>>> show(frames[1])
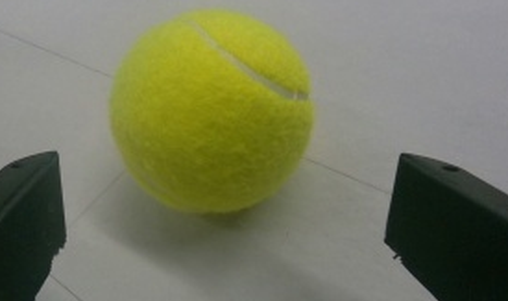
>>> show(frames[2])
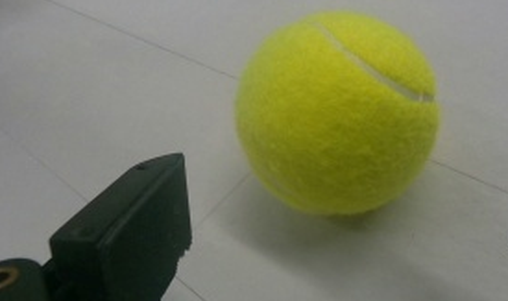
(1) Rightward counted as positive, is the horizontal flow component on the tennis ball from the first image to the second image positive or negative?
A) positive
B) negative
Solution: A
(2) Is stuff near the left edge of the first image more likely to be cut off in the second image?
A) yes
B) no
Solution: B
